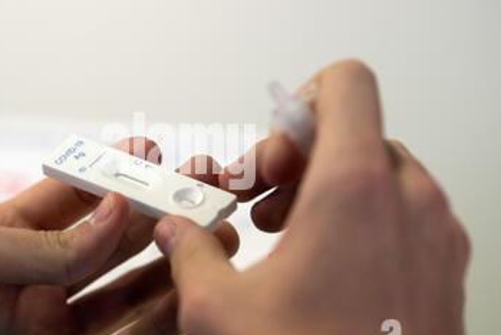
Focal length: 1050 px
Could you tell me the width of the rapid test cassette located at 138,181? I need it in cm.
~1.6 cm.
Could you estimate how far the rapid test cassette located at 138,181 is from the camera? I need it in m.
~0.367 m.
